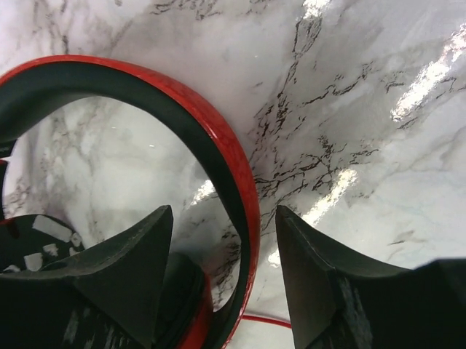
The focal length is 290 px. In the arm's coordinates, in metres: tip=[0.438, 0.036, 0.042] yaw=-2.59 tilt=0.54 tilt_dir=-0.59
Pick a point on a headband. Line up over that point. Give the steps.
Headband: pixel (244, 182)
Spot straight below the gripper: (235, 193)
Offset right in the image ~ 0.013 m
Offset up in the image ~ 0.024 m
Image right, in the arm's axes = (cos(yaw), sin(yaw)) = (cos(-2.59), sin(-2.59)) = (-0.852, -0.524)
Image up, in the arm's axes = (-sin(yaw), cos(yaw)) = (0.524, -0.852)
Move = offset right * image right + offset up * image up = 0.013 * (-0.852, -0.524) + 0.024 * (0.524, -0.852) = (0.002, -0.027) m
Goal = tip + move = (0.438, 0.036) + (0.002, -0.027) = (0.440, 0.009) m
Distance to move = sqrt(0.002**2 + (-0.027)**2) = 0.027 m
Already lined up (within 0.02 m)? 0.027 >= 0.02, so no
